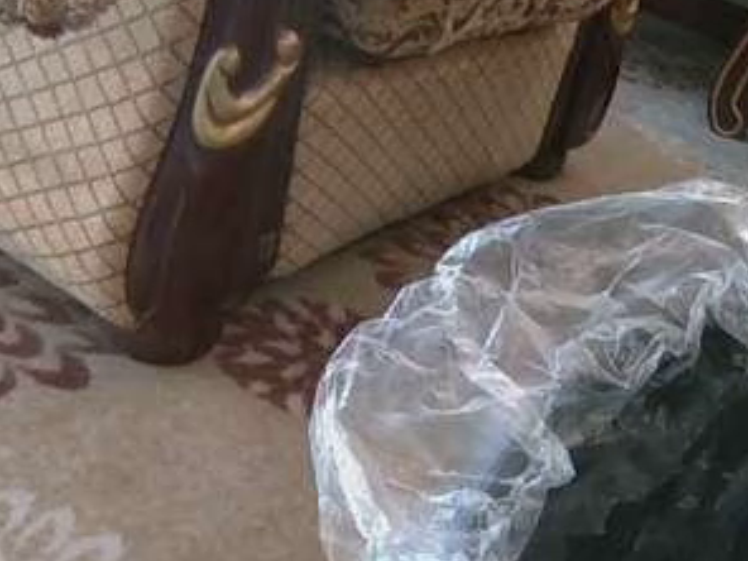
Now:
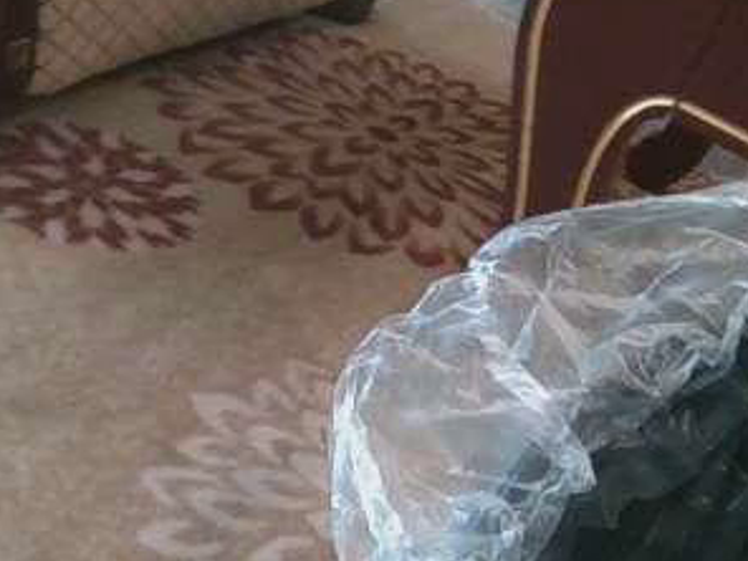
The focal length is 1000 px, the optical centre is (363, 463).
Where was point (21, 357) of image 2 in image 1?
[276, 529]
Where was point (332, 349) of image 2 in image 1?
hidden
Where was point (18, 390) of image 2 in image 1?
out of view
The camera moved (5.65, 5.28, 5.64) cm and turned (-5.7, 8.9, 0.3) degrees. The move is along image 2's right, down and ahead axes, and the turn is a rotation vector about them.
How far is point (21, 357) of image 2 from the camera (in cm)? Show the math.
Match in image 1: (276, 529)
Lens distortion: small
Corrected for the turn = (276, 529) rotated by (5.7, -8.9, -0.3) degrees = (116, 431)
Disparity in x = 116 - 21 = 95 px
Pixels from centre = 116 - 363 = -247 px
Depth = (focal length * move right - pixels from centre * move ahead) / disparity = (1000 * 5.65 - (-247) * 5.64) / 95 = (5650 - (-1393.08)) / 95 = 7043.08 / 95 = 74.1 cm
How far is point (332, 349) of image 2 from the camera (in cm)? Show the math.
Match in image 1: hidden, so can't triangulate
Depth ≈ 85.9 cm
